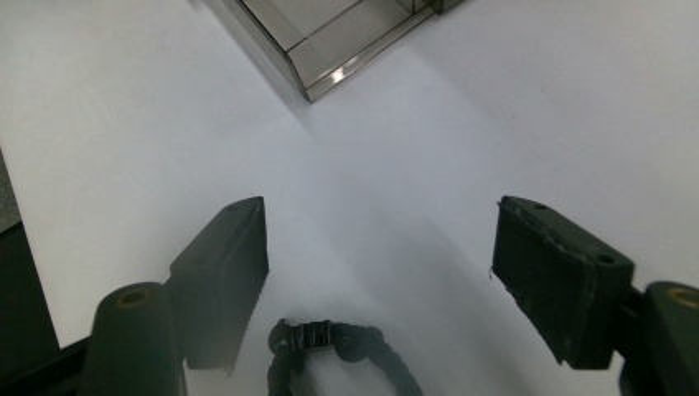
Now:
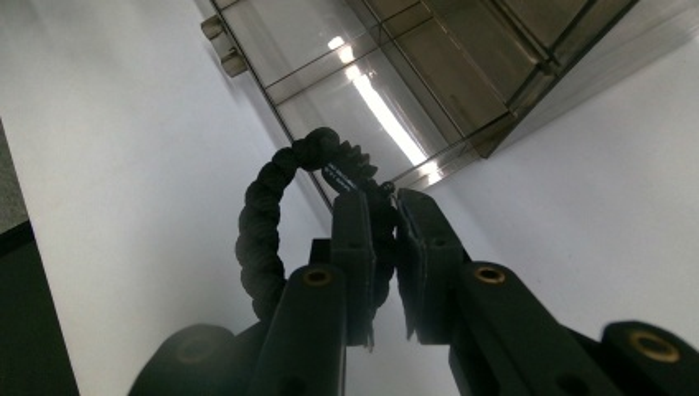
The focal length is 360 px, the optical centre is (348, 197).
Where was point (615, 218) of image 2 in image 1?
[585, 49]
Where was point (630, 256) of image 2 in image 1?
[606, 80]
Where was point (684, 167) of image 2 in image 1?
out of view
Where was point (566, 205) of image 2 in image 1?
[531, 45]
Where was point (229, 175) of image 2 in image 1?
[191, 70]
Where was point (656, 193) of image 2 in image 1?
[625, 20]
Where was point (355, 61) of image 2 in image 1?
out of view
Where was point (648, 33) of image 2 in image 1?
out of view
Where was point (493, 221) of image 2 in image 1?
[457, 70]
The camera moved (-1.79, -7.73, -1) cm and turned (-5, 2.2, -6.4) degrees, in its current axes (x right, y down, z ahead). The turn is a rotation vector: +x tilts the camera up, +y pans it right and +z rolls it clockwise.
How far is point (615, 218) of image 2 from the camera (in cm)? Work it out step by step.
Same point in image 1: (585, 49)
Lens distortion: small
With the camera's turn undone = (585, 49) rotated by (5, -2.2, 6.4) degrees = (591, 43)
Disparity in y = 43 - 218 = -175 px
Pixels from centre = 43 - 197 = -154 px
Depth = (focal length * move down - pixels from centre * move ahead) / disparity = (360 * (-7.73) - (-154) * (-1)) / (-175) = (-2782.8 - 154) / (-175) = -2936.8 / (-175) = 16.8 cm
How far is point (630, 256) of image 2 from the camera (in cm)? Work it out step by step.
Same point in image 1: (606, 80)
Lens distortion: small
With the camera's turn undone = (606, 80) rotated by (5, -2.2, 6.4) degrees = (606, 77)
Disparity in y = 77 - 256 = -179 px
Pixels from centre = 77 - 197 = -120 px
Depth = (focal length * move down - pixels from centre * move ahead) / disparity = (360 * (-7.73) - (-120) * (-1)) / (-179) = (-2782.8 - 120) / (-179) = -2902.8 / (-179) = 16.2 cm
